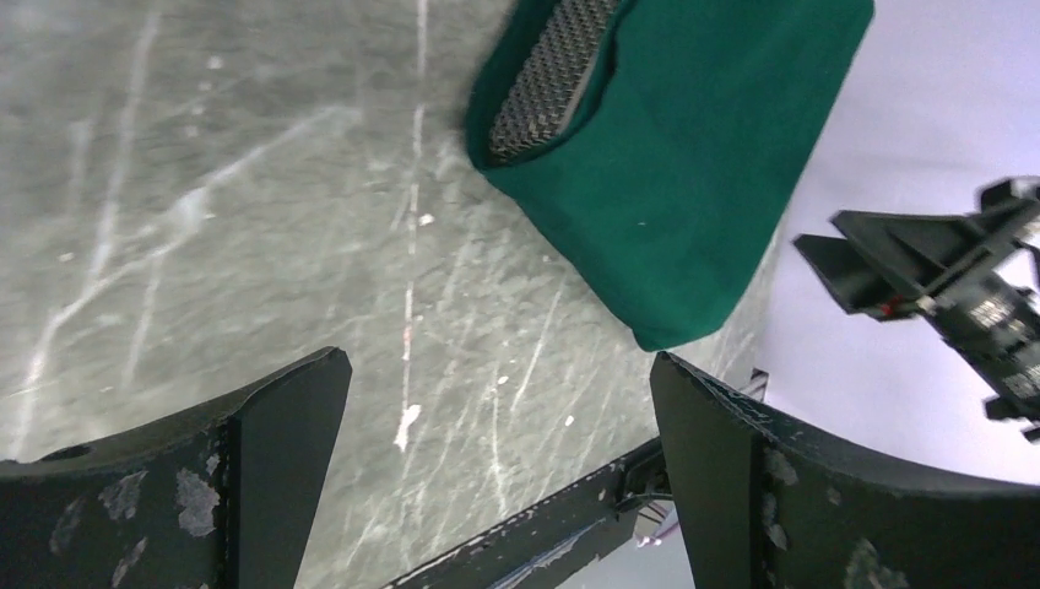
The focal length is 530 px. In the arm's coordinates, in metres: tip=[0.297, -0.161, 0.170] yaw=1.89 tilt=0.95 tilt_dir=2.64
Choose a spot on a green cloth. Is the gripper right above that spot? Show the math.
Green cloth: pixel (651, 193)
Where the gripper would land: (274, 263)
Gap right in the image ≈ 0.188 m
Gap up in the image ≈ 0.028 m
Image right, in the arm's axes = (cos(yaw), sin(yaw)) = (cos(1.89), sin(1.89)) = (-0.314, 0.949)
Image up, in the arm's axes = (-sin(yaw), cos(yaw)) = (-0.949, -0.314)
Move = gap right × image right + gap up × image up = 0.188 × (-0.314, 0.949) + 0.028 × (-0.949, -0.314) = (-0.086, 0.170) m
Goal = tip + move = (0.297, -0.161) + (-0.086, 0.170) = (0.211, 0.009) m
Distance to move = √((-0.086)² + 0.170²) = 0.191 m
Lined up (within 0.02 m)? 0.191 ≥ 0.02, so no
